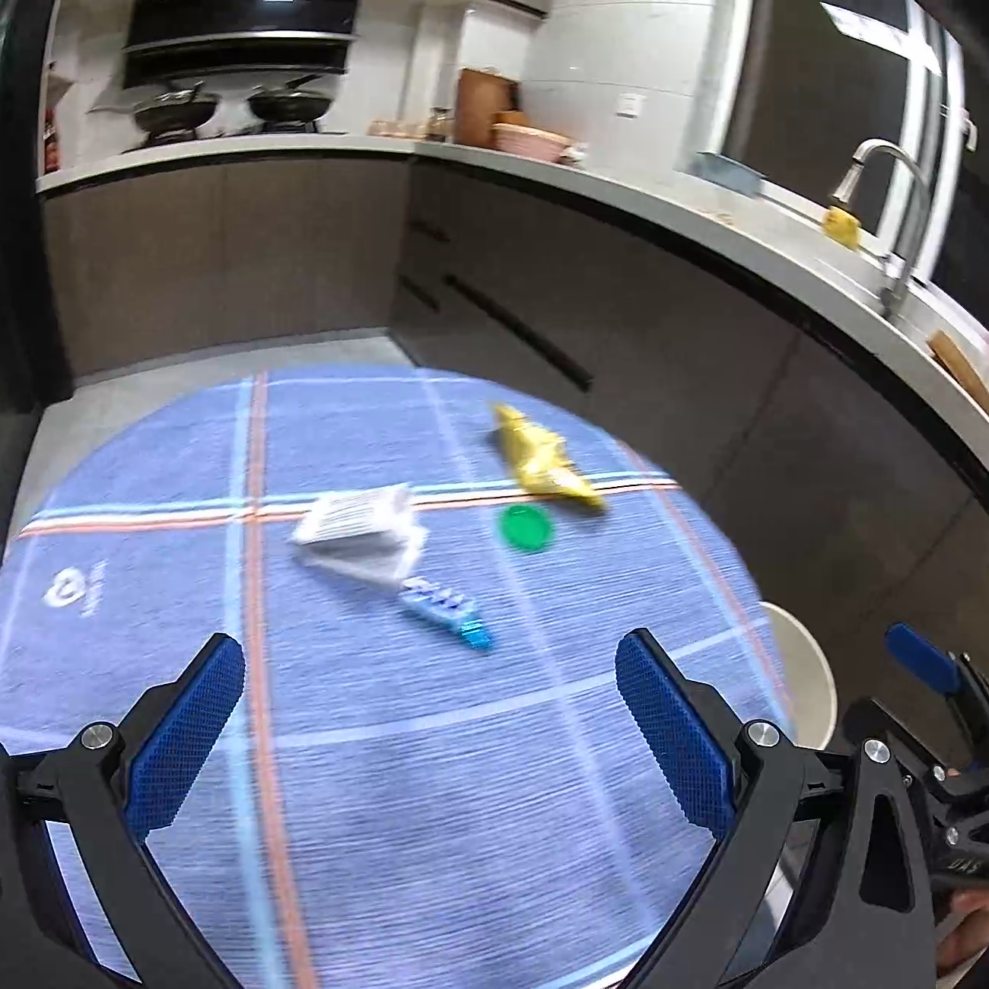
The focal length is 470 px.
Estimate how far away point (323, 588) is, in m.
0.263
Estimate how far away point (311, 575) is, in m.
0.268
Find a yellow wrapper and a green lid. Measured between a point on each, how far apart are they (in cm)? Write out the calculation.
Yellow wrapper: pixel (535, 455), depth ≈ 34.4 cm
Green lid: pixel (527, 526), depth ≈ 31.9 cm
Offset across the image ≈ 5.4 cm
Depth offset = 34.4 − 31.9 = 2.5 cm
Distance = √(offset across the image² + depth offset²) = √(5.4² + 2.5²) = 6.0 cm
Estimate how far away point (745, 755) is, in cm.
6.1
